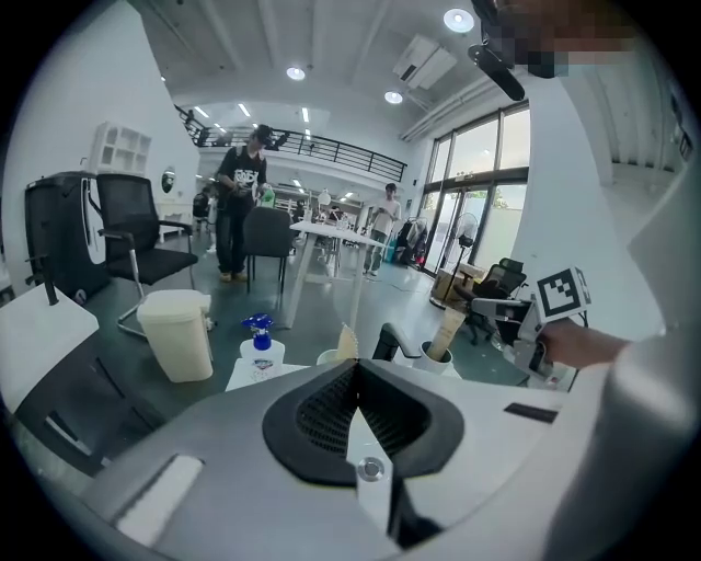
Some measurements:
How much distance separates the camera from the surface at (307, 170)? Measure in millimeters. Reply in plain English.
From the lens, the surface at (307, 170) is about 4706 mm away.
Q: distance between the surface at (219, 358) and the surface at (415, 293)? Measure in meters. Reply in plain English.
Taking depth into account, the surface at (219, 358) and the surface at (415, 293) are 2.634 m apart.
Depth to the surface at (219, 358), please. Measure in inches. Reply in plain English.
The distance from the camera to the surface at (219, 358) is 27.9 in.
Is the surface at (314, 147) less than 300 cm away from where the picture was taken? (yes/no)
no
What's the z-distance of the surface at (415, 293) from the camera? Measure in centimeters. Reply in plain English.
The surface at (415, 293) sits 265.2 cm from the camera.
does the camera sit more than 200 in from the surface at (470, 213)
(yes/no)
no
